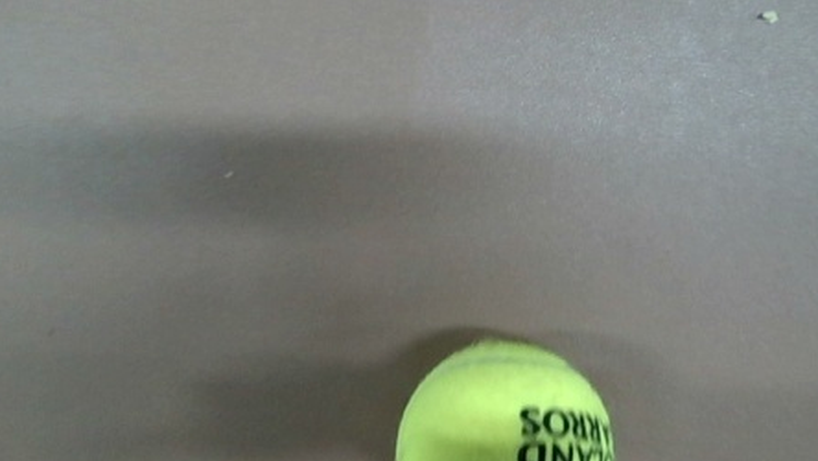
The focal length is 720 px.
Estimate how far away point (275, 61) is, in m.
0.229
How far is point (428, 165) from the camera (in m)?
0.234
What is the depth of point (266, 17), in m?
0.226
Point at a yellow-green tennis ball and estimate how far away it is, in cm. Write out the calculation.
Pixel: (505, 452)
Edges: (397, 457), (612, 457)
Apparent size = 612 − 397 = 215 px
Real size ≈ 6.2 cm
Depth = focal length × real size ÷ apparent size = 720 × 6.2 ÷ 215 = 20.8 cm
